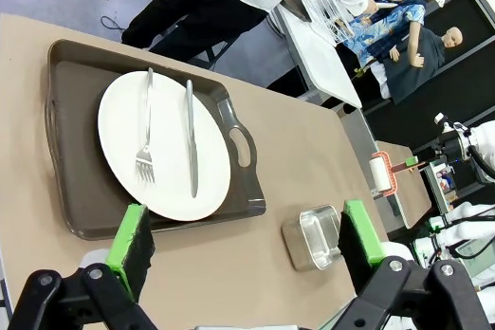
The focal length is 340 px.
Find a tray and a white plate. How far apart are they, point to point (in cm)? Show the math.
Tray: at (95, 201), depth ~ 40.3 cm
White plate: at (169, 198), depth ~ 48.2 cm
Gap across the image ~ 8.2 cm
Depth gap = 48.2 - 40.3 = 7.9 cm
Straight-line distance = sqrt(gap across the image**2 + depth gap**2) = sqrt(8.2**2 + 7.9**2) = 11.4 cm
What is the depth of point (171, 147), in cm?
53.8
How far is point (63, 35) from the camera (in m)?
0.482
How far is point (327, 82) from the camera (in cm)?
142.8
